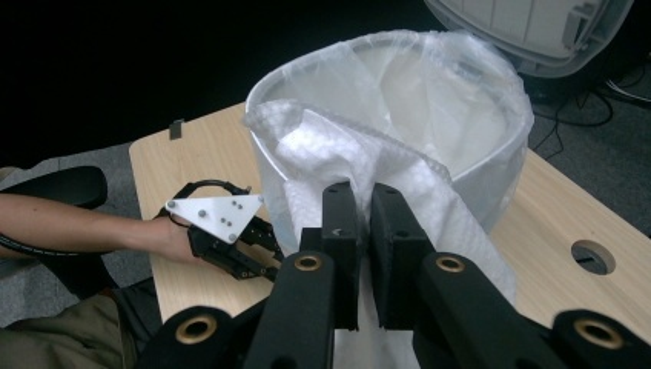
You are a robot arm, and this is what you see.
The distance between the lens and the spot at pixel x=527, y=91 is 63.4 inches.
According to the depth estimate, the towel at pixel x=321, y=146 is 5.0 inches from the camera.
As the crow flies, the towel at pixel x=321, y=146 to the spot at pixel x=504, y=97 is 8.1 inches.
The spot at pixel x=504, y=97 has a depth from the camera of 10.4 inches.
